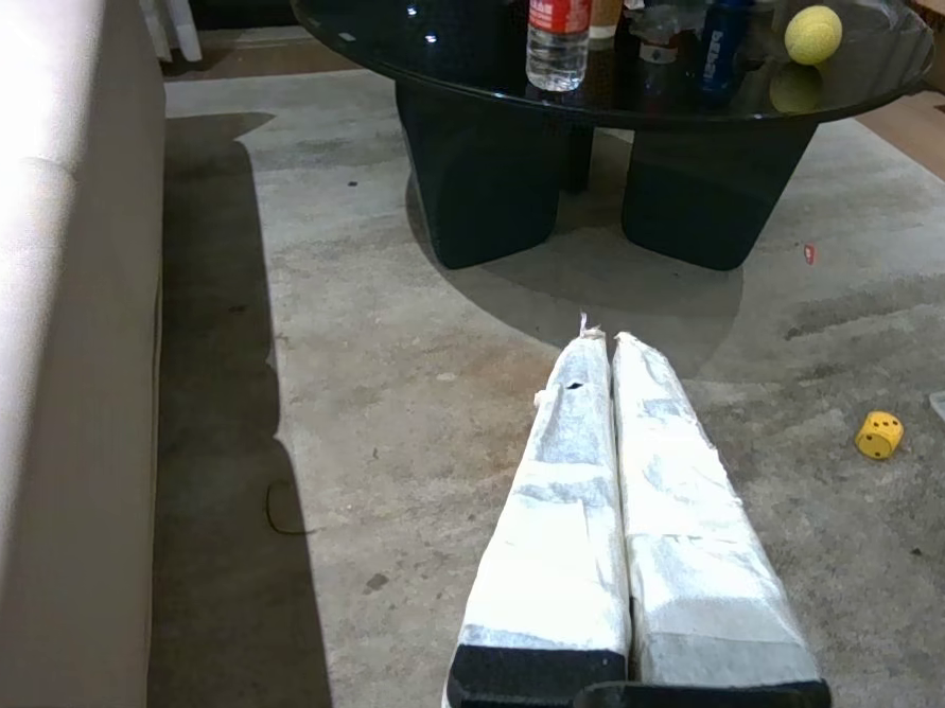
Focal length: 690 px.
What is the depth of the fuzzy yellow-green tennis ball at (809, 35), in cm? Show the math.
Real size ≈ 6.5 cm
Edge pixels: (785, 35), (841, 35)
Apparent size = 841 - 785 = 56 px
Depth = focal length × real size / apparent size = 690 × 6.5 / 56 = 80.1 cm
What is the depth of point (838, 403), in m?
1.040
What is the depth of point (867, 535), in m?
0.879
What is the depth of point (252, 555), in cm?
80.0
